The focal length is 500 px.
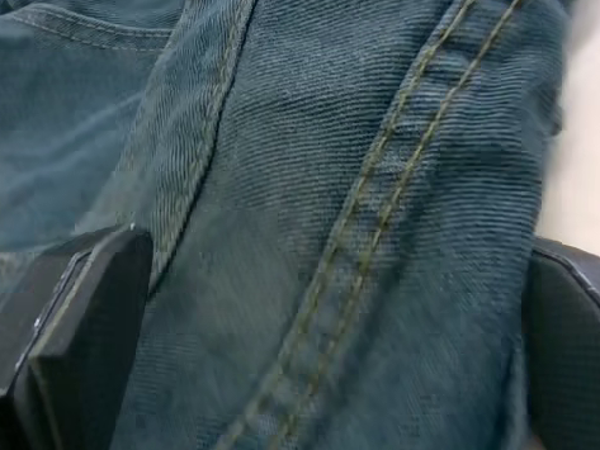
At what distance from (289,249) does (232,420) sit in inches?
1.29

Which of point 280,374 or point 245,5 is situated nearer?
point 280,374

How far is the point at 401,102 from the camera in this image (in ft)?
0.303

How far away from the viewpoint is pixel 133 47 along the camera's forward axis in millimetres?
165

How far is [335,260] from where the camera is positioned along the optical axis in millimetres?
90

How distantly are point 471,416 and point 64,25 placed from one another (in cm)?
17.3

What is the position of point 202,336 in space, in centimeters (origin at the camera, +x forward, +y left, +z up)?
(9.9, 2.0, -2.2)

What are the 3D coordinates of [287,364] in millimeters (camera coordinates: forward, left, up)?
(88, 2, -25)

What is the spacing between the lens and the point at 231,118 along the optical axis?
0.111 m

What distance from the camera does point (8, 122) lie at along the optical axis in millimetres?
168

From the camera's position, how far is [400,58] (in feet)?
0.319

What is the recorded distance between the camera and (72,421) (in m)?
0.060

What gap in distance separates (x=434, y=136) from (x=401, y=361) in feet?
0.129

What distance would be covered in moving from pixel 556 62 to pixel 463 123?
0.027 metres

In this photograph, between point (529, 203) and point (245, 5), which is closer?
point (529, 203)

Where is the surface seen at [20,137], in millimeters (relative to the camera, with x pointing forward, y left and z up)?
(165, 95, 30)

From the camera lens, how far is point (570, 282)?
2.95 inches

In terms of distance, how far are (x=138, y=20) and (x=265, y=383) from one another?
0.453 ft

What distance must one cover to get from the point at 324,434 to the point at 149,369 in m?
0.041

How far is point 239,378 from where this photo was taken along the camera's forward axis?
9.2cm
